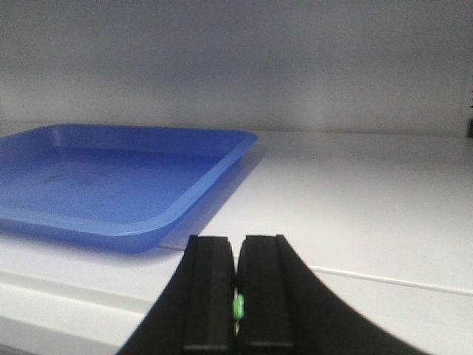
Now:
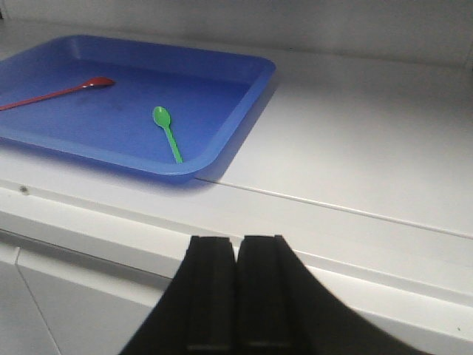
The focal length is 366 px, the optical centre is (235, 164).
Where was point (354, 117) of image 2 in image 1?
[343, 181]
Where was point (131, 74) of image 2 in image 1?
[108, 155]
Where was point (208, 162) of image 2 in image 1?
[170, 220]
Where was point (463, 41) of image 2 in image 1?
[448, 108]
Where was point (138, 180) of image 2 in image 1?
[90, 250]
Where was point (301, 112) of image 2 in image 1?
[286, 178]
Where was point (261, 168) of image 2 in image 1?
[238, 232]
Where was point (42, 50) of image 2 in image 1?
[21, 138]
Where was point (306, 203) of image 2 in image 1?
hidden
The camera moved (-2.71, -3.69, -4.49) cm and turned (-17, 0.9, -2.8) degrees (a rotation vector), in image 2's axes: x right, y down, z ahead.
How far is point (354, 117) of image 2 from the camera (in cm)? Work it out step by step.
Same point in image 1: (343, 181)
Lens distortion: small
Without the rotation = (343, 181) rotated by (17, -0.9, 2.8) degrees = (341, 76)
Disparity in y = 76 − 117 = -41 px
Pixels from centre = 76 − 164 = -88 px
Depth = (focal length × move down − pixels from centre × move ahead) / disparity = (366 × (-3.69) − (-88) × (-4.49)) / (-41) = (-1350.54 − 395.12) / (-41) = -1745.66 / (-41) = 42.6 cm
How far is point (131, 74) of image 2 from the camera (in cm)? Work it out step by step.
Same point in image 1: (108, 155)
Lens distortion: small
Without the rotation = (108, 155) rotated by (17, -0.9, 2.8) degrees = (97, 35)
Disparity in y = 35 − 74 = -39 px
Pixels from centre = 35 − 164 = -129 px
Depth = (focal length × move down − pixels from centre × move ahead) / disparity = (366 × (-3.69) − (-129) × (-4.49)) / (-39) = (-1350.54 − 579.21) / (-39) = -1929.75 / (-39) = 49.5 cm
